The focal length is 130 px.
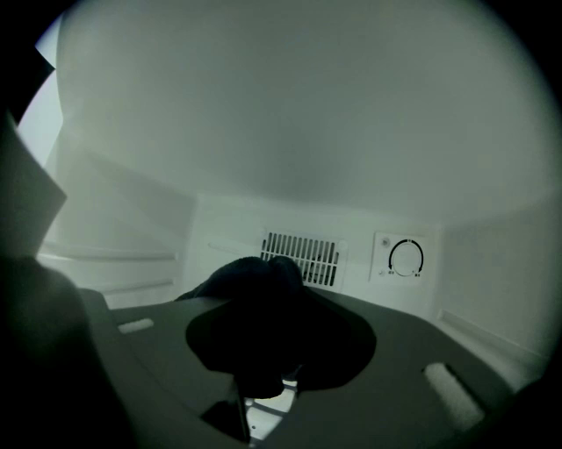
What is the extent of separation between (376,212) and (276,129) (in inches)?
4.81

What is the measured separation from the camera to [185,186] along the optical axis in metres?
0.147

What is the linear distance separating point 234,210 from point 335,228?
0.126 m

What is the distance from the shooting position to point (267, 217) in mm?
157

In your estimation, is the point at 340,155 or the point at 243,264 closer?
the point at 340,155

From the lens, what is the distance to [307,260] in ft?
0.454

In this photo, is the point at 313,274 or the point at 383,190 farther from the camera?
the point at 313,274

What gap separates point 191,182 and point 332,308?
0.177m

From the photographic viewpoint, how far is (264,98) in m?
0.038

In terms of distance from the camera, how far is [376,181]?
3.01 inches

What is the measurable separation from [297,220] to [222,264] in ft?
0.374

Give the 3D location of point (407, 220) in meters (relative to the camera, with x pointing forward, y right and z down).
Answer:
(0.111, 0.132, -0.001)

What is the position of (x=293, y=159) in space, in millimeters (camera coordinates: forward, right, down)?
(74, 6, -37)

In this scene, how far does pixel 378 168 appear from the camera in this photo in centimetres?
6.4

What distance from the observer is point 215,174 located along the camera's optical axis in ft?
0.352

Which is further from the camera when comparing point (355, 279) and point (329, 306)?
point (355, 279)

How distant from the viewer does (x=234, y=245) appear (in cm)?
16.3

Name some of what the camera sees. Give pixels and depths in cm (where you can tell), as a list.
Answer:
- dial [406,260]
- vent [302,260]: 14.0 cm
- dark cloth [255,289]: 8.3 cm
